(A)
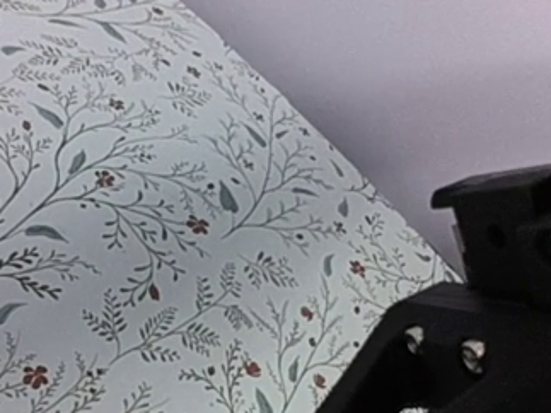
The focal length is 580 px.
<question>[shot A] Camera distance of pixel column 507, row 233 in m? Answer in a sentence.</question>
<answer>Pixel column 507, row 233 is at a depth of 0.119 m.</answer>
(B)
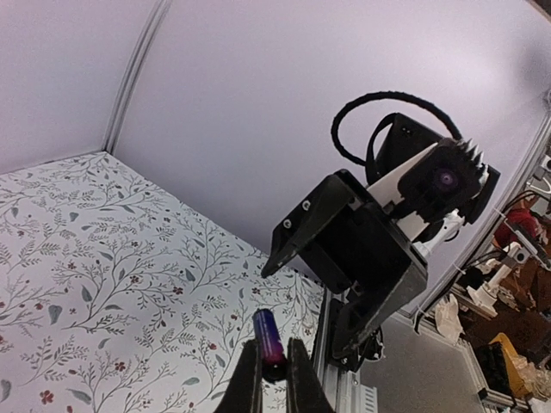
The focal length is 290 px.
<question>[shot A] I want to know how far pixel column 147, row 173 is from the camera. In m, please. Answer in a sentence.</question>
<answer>The estimated depth of pixel column 147, row 173 from the camera is 0.426 m.</answer>
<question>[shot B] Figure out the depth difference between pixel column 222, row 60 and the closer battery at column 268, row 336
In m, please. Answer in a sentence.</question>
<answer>The difference in camera distance, pixel column 222, row 60 minus the battery at column 268, row 336, is 0.552 m.</answer>
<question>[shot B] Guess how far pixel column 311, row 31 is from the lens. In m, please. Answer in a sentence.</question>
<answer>The z-distance from the camera to pixel column 311, row 31 is 0.597 m.</answer>
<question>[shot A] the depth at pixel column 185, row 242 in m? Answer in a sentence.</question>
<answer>The camera is separated from pixel column 185, row 242 by 0.402 m.</answer>
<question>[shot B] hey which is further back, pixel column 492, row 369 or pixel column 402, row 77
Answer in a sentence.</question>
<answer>Out of pixel column 492, row 369 and pixel column 402, row 77, the one further from the camera is pixel column 492, row 369.</answer>
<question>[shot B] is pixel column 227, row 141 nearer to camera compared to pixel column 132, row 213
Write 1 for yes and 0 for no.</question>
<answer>0</answer>
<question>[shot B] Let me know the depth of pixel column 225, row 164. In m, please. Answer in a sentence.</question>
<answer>The range from the camera to pixel column 225, row 164 is 0.723 m.</answer>
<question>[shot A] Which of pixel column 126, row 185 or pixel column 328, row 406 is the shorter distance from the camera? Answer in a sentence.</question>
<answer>Depth-wise, of pixel column 126, row 185 and pixel column 328, row 406, the nearer is pixel column 328, row 406.</answer>
